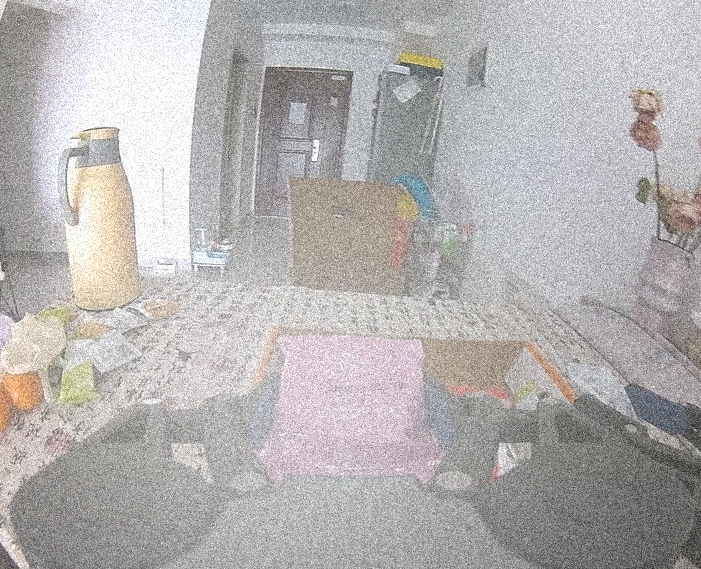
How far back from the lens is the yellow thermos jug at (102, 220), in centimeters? about 46.0 centimeters
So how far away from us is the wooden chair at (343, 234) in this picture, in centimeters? about 118.6 centimeters
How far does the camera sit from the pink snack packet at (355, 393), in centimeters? about 12.9 centimeters
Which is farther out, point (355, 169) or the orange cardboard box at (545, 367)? point (355, 169)
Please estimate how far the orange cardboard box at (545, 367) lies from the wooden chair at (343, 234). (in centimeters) about 89.9 centimeters
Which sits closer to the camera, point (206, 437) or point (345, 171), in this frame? point (206, 437)
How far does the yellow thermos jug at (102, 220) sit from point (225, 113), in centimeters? about 322.7 centimeters
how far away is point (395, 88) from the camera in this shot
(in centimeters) about 265.6 centimeters
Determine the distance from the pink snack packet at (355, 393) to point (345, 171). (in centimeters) about 469.4 centimeters
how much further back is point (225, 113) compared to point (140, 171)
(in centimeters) about 76.5 centimeters
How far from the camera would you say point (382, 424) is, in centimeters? about 11.8 centimeters
